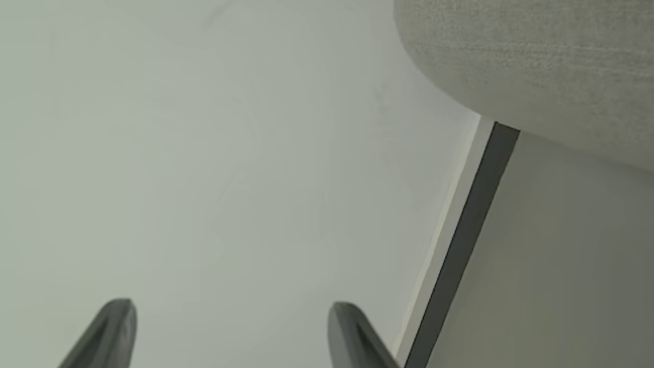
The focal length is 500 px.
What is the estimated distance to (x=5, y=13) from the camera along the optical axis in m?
0.518

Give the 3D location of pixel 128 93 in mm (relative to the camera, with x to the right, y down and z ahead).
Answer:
(-231, -108, 579)

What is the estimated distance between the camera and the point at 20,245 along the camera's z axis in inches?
23.01

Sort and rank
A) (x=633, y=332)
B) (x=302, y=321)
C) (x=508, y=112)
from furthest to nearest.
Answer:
(x=302, y=321)
(x=633, y=332)
(x=508, y=112)

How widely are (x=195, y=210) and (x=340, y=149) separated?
205 mm

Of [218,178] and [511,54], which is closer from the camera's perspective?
[511,54]

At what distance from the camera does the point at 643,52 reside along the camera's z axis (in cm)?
20.8

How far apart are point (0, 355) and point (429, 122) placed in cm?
67.7

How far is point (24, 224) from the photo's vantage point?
57.9 cm

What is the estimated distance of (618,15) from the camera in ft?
0.692

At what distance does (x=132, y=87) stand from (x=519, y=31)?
0.445m

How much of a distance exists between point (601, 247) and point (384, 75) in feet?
1.038

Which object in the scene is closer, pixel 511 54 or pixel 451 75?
pixel 511 54

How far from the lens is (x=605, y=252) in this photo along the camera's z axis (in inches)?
22.95

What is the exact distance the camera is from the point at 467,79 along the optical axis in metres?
0.341

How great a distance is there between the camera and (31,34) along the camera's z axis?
0.532 m

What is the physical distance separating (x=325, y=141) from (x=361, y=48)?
115mm

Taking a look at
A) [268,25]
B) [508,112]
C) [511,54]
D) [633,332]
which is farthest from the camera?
[268,25]

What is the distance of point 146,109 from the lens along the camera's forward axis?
1.935ft

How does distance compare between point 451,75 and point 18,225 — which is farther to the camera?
point 18,225

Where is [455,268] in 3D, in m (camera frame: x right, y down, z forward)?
(0.192, 0.129, 0.782)

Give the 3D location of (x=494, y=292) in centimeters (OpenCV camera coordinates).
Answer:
(23.2, 15.4, 72.6)

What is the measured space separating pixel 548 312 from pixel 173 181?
490 mm
